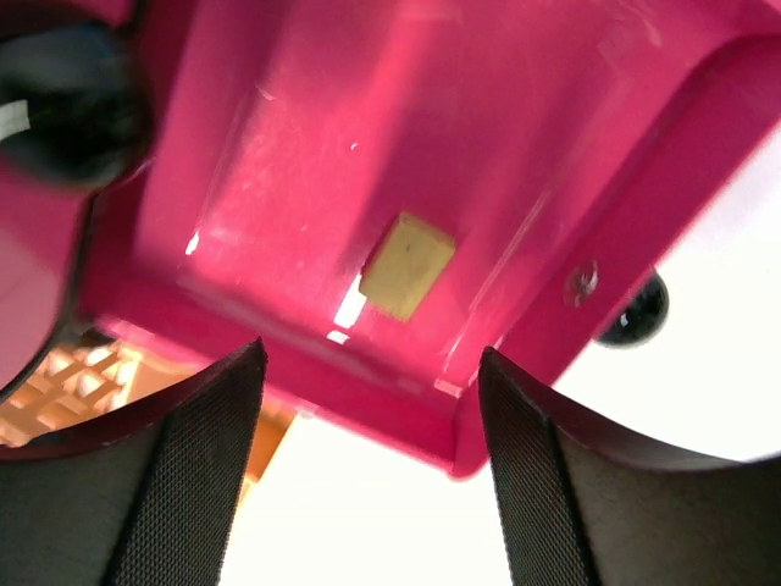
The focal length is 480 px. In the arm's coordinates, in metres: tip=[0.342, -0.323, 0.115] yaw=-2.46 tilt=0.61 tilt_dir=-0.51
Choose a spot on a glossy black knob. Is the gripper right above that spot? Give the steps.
Glossy black knob: pixel (68, 78)
Going straight down, the gripper lands at: (393, 319)
Error right in the image ≈ -0.032 m
Error up in the image ≈ 0.073 m
Image right, in the arm's axes = (cos(yaw), sin(yaw)) = (cos(-2.46), sin(-2.46)) = (-0.777, -0.630)
Image up, in the arm's axes = (-sin(yaw), cos(yaw)) = (0.630, -0.777)
Move = error right · image right + error up · image up = -0.032 · (-0.777, -0.630) + 0.073 · (0.630, -0.777) = (0.071, -0.037) m
Goal = tip + move = (0.342, -0.323) + (0.071, -0.037) = (0.413, -0.360) m
Length of the move = √(0.071² + (-0.037)²) = 0.080 m
Lined up (within 0.02 m)? 0.080 ≥ 0.02, so no
